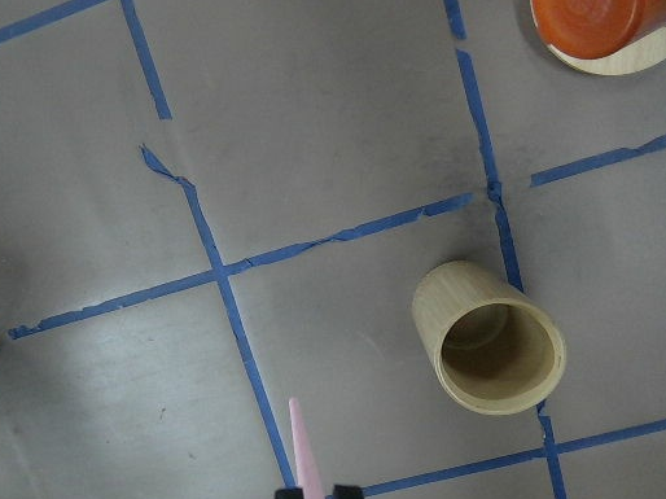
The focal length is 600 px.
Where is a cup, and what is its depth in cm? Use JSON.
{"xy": [496, 353], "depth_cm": 48.1}
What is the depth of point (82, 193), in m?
0.518
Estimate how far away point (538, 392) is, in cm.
39.9
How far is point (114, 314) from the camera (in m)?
0.545
